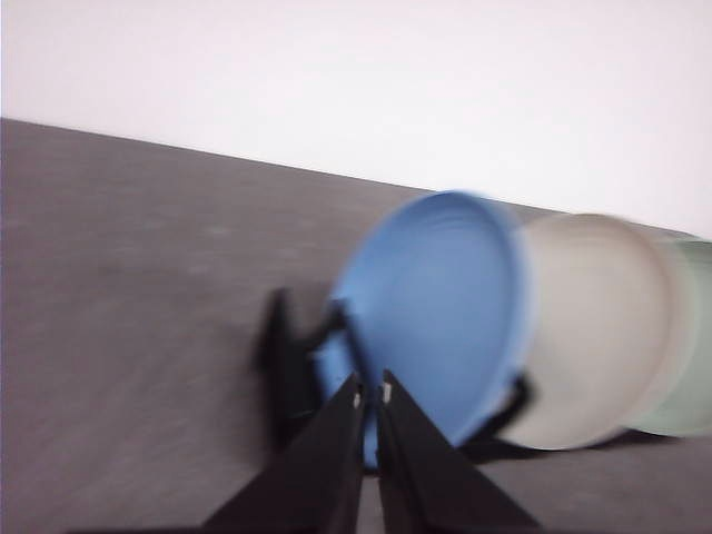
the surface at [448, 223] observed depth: 404 millimetres
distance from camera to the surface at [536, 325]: 467 millimetres
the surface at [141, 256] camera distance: 496 millimetres
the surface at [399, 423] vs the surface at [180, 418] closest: The surface at [399, 423]
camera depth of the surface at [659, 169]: 924 millimetres
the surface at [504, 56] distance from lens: 726 millimetres
